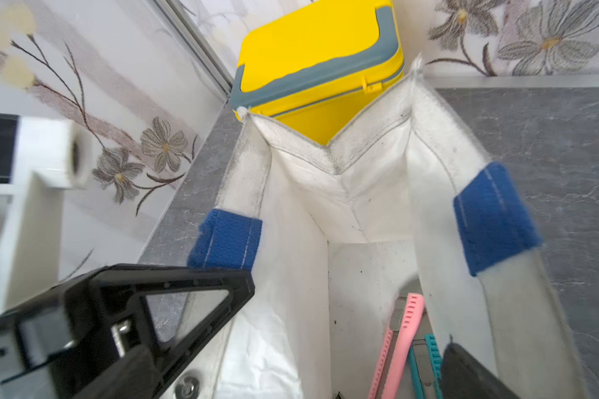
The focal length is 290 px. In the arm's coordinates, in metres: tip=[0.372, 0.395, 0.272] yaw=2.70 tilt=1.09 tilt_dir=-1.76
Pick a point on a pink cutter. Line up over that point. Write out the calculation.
Pink cutter: at (401, 333)
Spot straight below the gripper: (403, 389)
Offset right in the image ≈ 0.009 m
Offset up in the image ≈ 0.045 m
Image right, in the arm's axes = (cos(yaw), sin(yaw)) = (cos(2.70), sin(2.70)) = (-0.904, 0.427)
Image up, in the arm's axes = (-sin(yaw), cos(yaw)) = (-0.427, -0.904)
Move = offset right × image right + offset up × image up = 0.009 × (-0.904, 0.427) + 0.045 × (-0.427, -0.904) = (-0.027, -0.037) m
Goal = tip + move = (0.372, 0.395) + (-0.027, -0.037) = (0.345, 0.358) m
Distance to move = √((-0.027)² + (-0.037)²) = 0.046 m
Lined up already (within 0.02 m)? 0.046 ≥ 0.02, so no
